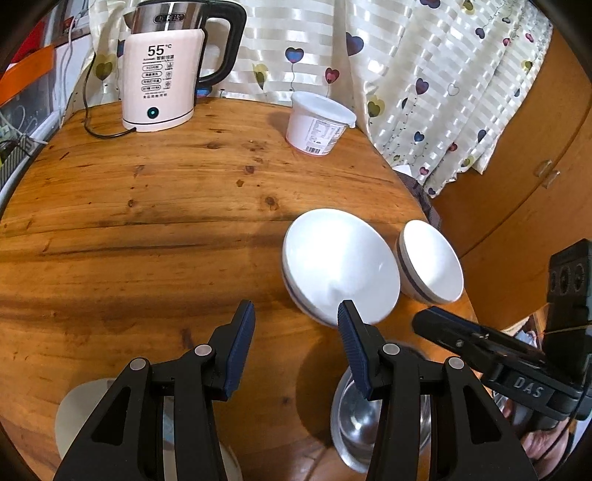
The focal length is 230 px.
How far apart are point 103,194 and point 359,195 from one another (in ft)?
1.234

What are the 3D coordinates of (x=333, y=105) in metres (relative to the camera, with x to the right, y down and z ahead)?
(0.071, -0.256, 0.346)

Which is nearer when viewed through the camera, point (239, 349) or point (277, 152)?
point (239, 349)

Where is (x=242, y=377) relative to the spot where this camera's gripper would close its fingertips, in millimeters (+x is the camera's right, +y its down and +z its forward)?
(-42, 71, 32)

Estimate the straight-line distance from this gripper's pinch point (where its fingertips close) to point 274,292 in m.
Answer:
0.088

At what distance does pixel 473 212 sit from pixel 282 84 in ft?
2.943

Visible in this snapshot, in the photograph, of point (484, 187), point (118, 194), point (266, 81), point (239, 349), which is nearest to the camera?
point (239, 349)

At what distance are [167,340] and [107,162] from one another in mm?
267

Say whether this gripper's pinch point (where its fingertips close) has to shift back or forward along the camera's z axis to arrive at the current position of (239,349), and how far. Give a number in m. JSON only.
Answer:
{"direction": "back", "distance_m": 0.047}

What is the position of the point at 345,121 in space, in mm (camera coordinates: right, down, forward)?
(82, -202, 318)

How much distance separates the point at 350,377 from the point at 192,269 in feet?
0.545

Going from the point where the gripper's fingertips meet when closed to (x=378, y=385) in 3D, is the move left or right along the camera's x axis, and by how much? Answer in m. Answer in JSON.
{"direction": "right", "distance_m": 0.028}

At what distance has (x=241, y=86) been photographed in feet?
1.381

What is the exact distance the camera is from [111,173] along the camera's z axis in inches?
8.69

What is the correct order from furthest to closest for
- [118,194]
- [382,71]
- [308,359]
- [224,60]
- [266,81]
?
[266,81] > [382,71] > [224,60] > [118,194] > [308,359]

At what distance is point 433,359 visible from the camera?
22.6cm

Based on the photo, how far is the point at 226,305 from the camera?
7.59 inches

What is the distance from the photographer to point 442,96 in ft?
1.823

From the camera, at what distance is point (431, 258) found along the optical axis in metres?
0.272

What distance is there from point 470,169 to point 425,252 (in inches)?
32.92

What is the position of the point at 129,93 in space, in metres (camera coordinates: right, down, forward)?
(-0.262, -0.246, 0.225)

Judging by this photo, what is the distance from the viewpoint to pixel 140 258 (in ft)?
0.605

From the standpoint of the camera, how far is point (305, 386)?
0.173 m

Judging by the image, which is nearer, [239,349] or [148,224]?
[239,349]

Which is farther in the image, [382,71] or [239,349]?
[382,71]

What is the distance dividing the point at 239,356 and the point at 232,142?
13.24 inches

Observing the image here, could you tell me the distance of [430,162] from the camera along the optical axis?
78.6cm
